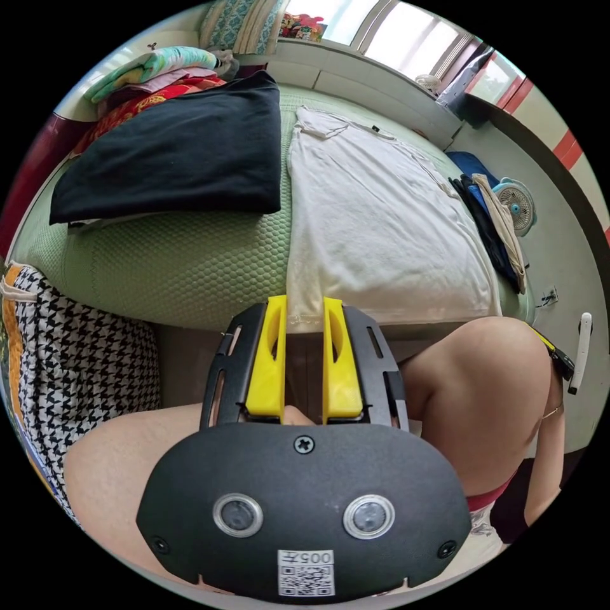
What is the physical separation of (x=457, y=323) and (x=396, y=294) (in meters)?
0.218

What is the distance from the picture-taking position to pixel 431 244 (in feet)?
0.887

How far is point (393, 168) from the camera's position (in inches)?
13.32

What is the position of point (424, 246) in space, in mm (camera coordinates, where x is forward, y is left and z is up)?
(264, -204, 112)

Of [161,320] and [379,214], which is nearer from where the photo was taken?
[161,320]

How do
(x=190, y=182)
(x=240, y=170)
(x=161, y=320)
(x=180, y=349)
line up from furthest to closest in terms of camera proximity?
1. (x=180, y=349)
2. (x=161, y=320)
3. (x=240, y=170)
4. (x=190, y=182)

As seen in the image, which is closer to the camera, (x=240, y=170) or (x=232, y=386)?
(x=232, y=386)

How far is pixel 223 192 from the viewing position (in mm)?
154

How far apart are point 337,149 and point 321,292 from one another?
1.089 feet

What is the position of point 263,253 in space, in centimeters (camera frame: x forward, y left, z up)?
(19.9, 5.3, 6.6)

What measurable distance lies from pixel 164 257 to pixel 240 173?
0.132 meters

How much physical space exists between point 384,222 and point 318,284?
0.541 ft

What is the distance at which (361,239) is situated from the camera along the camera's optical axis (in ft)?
0.770

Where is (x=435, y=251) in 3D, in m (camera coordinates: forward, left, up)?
(0.268, -0.233, 0.106)

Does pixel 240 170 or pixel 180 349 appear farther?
pixel 180 349

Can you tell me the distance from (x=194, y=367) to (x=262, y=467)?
2.238ft

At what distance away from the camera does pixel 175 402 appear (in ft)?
1.657

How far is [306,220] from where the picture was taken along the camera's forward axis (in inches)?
8.51

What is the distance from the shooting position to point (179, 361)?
54.6 centimetres

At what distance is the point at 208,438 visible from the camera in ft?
0.148

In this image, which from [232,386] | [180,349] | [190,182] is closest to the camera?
[232,386]

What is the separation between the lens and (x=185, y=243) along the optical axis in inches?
6.77

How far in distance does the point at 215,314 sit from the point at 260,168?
18.7 cm
